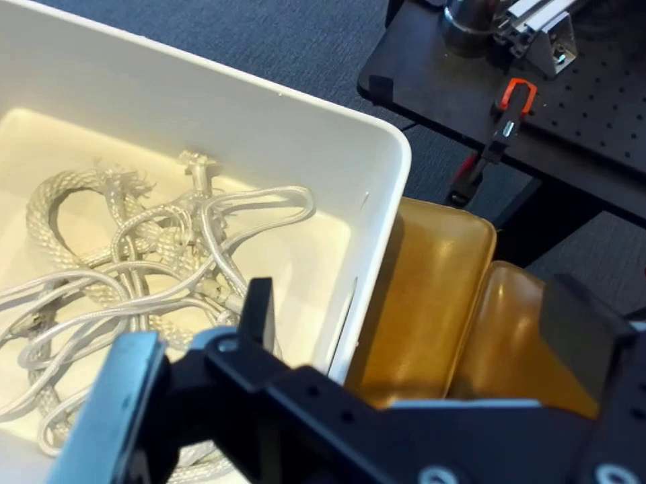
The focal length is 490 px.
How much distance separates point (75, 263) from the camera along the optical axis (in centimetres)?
42.9

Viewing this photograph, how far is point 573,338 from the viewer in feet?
0.458

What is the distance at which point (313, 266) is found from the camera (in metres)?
0.460

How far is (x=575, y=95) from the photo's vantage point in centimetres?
51.6

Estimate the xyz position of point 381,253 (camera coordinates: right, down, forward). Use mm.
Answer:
(36, 7, 298)

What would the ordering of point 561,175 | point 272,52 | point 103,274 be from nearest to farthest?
1. point 103,274
2. point 561,175
3. point 272,52

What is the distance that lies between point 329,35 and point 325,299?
1146 millimetres

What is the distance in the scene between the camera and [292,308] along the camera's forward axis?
1.460ft

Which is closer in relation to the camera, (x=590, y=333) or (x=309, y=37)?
(x=590, y=333)

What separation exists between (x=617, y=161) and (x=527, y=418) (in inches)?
19.29

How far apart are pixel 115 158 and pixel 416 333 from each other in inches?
12.94

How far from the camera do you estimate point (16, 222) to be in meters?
0.446

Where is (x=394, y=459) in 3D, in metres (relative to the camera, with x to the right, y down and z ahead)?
(0.011, 0.033, 0.074)

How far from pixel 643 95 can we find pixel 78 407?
2.022 ft

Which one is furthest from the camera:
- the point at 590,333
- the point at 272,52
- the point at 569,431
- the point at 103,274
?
the point at 272,52

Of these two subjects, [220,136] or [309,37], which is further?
[309,37]

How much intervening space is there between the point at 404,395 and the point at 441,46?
37.7 centimetres

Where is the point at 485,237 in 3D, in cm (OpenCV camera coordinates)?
(15.3, -0.4, 46.6)

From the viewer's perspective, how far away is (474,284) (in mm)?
452

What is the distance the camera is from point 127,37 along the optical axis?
0.339 metres

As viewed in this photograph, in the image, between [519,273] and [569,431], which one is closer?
[569,431]

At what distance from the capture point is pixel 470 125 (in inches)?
20.24

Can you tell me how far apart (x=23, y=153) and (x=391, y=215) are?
1.228 ft
